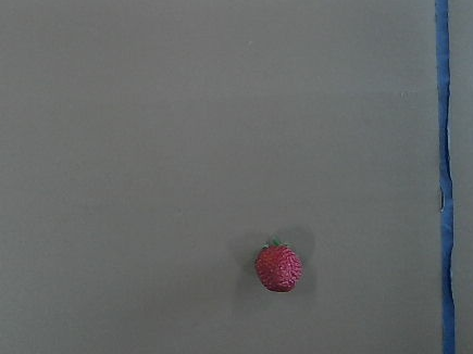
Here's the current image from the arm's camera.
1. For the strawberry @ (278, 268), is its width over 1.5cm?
yes
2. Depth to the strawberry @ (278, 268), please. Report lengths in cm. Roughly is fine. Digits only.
33
